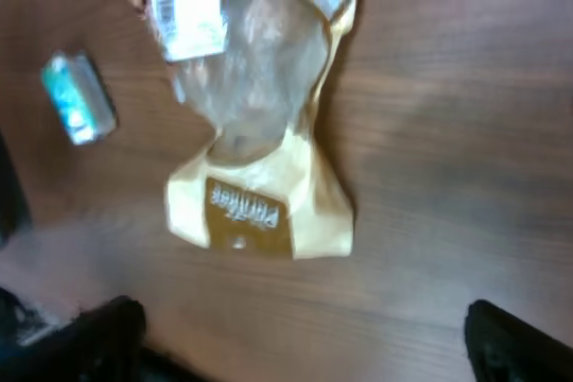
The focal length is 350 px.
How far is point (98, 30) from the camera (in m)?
0.311
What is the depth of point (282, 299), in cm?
31.2
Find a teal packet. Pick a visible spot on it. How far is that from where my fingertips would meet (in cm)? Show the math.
Where the fingertips would meet: pixel (310, 315), depth ≈ 9.5 cm
Teal packet: pixel (72, 85), depth ≈ 31.3 cm
Ahead = object depth - fingertip depth = 31.3 - 9.5 = 21.8 cm
Right of the fingertips ≈ -21.8 cm
Down from the fingertips ≈ -13.0 cm
Total distance = √(ahead² + right² + down²) = √(21.8² + (-21.8)² + (-13.0)²) = 33.5 cm
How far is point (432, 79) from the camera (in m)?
0.193
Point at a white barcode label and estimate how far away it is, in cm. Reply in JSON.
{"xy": [188, 19], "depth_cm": 20.2}
